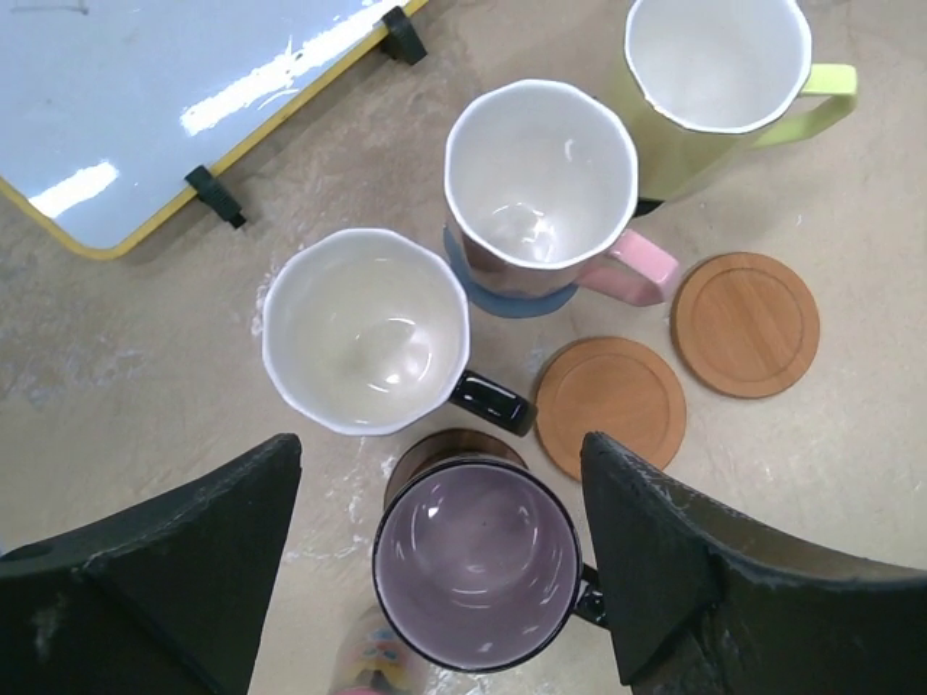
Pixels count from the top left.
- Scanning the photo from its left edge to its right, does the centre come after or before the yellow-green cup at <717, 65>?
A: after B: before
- B
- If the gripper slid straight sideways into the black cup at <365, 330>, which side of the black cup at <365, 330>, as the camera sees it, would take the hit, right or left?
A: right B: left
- A
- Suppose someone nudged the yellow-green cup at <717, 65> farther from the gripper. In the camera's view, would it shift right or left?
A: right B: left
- A
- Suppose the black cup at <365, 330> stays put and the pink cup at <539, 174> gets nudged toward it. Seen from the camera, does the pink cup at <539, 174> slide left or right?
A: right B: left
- B
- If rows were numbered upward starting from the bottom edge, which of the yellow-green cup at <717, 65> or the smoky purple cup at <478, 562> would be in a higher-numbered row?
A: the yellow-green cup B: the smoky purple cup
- A
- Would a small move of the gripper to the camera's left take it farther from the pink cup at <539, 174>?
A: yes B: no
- A
